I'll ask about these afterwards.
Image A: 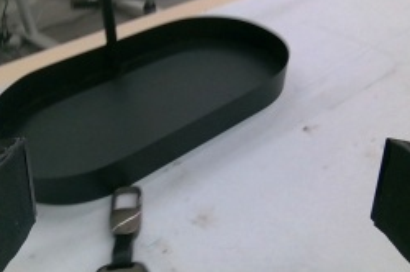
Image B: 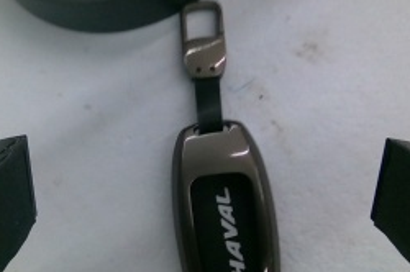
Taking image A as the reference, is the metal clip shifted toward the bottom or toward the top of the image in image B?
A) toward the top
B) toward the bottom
A
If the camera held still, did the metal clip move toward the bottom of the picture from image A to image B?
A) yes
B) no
B
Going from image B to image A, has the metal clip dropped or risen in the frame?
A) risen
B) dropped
B
